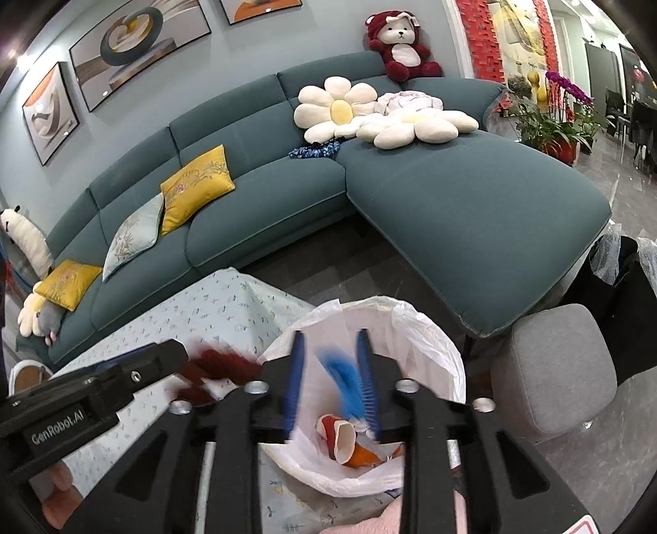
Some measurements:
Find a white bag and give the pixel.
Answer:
(427, 329)
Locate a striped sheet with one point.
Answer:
No striped sheet visible.
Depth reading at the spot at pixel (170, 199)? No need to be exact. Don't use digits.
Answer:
One hundred three centimetres.
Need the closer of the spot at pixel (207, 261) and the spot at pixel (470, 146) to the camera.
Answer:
The spot at pixel (470, 146).
